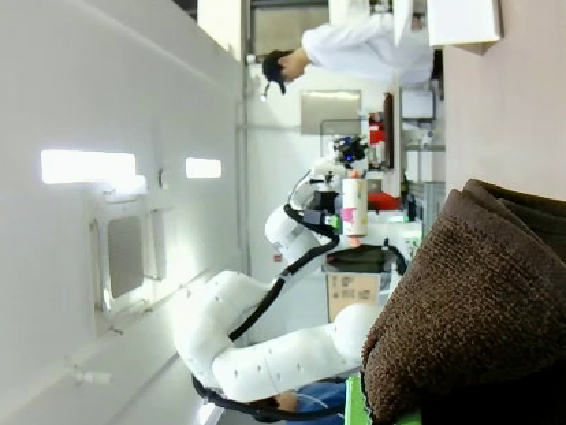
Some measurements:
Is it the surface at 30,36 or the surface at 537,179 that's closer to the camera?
The surface at 537,179
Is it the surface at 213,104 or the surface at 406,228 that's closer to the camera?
The surface at 406,228
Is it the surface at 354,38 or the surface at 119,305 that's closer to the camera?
The surface at 354,38
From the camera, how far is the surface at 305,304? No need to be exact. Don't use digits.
Five hundred twenty-nine centimetres
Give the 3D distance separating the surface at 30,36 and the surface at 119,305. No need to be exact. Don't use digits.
One hundred seventy-eight centimetres
